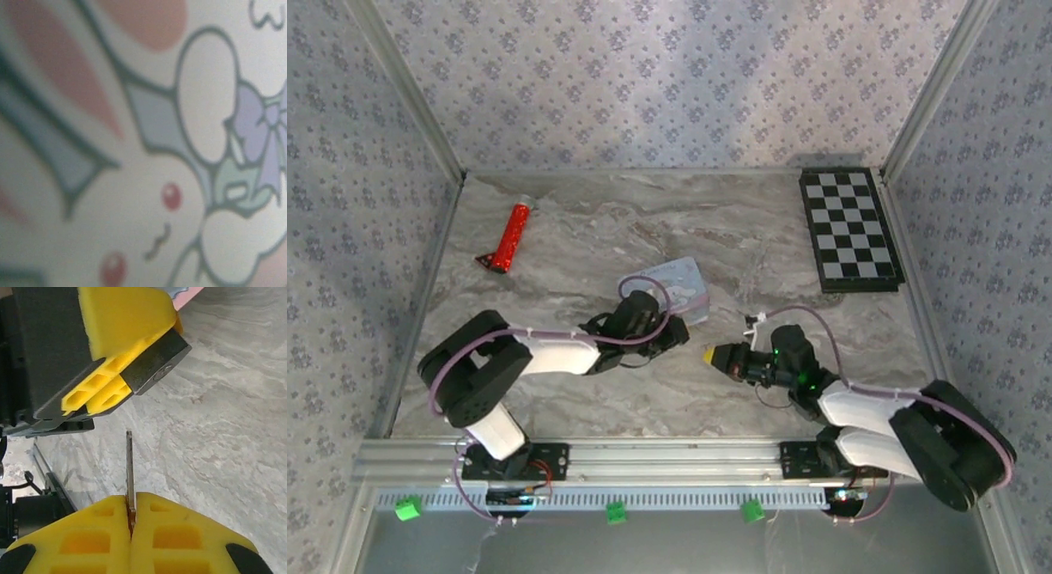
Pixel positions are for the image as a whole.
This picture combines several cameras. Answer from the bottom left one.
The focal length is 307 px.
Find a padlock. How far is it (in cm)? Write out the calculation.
Pixel: (160, 360)
Edges: (129, 386), (182, 338)
Apparent size = √((182 − 129)² + (386 − 338)²) = 72 px
True size ≈ 3.1 cm
Depth = focal length × true size ÷ apparent size = 307 × 3.1 ÷ 72 = 13.2 cm
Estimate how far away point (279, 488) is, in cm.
12.9
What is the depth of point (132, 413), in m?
0.259
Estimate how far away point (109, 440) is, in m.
0.305
